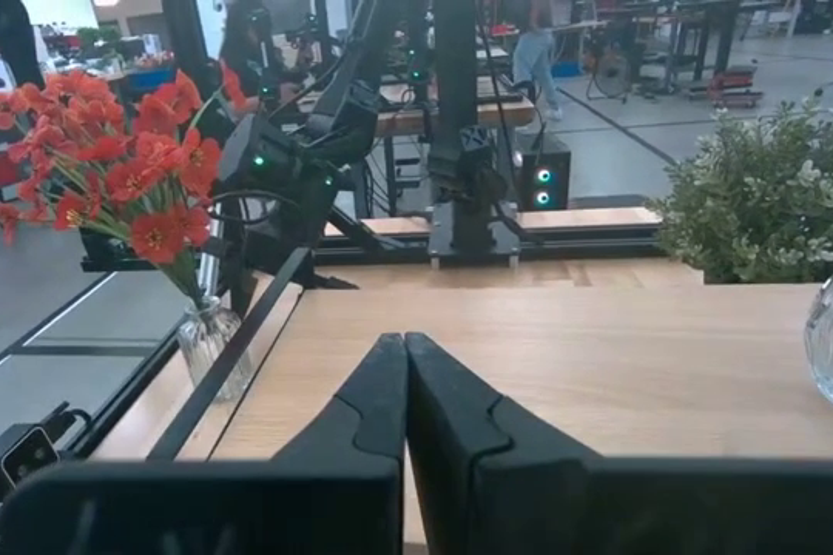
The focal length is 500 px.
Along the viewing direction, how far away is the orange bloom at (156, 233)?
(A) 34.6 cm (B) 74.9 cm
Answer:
A
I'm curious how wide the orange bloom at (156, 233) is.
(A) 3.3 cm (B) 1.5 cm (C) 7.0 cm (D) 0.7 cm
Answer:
A
